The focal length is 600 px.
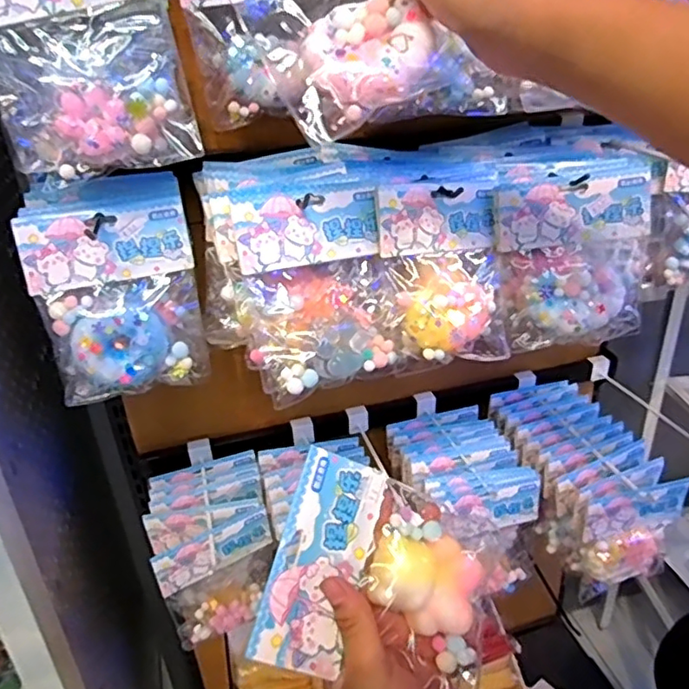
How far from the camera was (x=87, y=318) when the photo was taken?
47.2 cm

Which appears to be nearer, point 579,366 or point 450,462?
point 450,462

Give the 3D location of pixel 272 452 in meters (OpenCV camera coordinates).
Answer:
(-0.089, 0.133, 0.733)

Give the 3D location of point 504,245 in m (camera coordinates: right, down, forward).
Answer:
(0.144, -0.090, 0.537)

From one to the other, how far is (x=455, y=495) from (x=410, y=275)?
28.1cm

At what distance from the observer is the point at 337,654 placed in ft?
1.190

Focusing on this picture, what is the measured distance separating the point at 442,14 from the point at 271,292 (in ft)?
0.754

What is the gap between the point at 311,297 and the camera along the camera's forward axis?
19.02 inches

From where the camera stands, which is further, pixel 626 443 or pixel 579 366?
pixel 579 366

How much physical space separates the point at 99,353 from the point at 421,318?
26.4 centimetres

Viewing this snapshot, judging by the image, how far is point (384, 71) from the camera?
1.156ft

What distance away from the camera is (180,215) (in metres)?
0.489

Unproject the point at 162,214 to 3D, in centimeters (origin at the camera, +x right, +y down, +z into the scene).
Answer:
(-14.8, -10.6, 48.5)

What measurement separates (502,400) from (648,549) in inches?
9.52

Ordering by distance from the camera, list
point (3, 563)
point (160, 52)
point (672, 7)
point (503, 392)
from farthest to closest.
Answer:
point (503, 392)
point (3, 563)
point (160, 52)
point (672, 7)

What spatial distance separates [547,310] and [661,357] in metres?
0.512

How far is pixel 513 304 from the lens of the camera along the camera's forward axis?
575 mm

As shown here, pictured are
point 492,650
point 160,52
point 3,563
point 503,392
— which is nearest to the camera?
point 160,52

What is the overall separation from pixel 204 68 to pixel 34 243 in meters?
0.212

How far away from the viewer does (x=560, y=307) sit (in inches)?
21.29

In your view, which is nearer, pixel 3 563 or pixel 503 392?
pixel 3 563

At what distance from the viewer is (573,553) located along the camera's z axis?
732 millimetres

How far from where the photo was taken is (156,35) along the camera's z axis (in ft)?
1.332
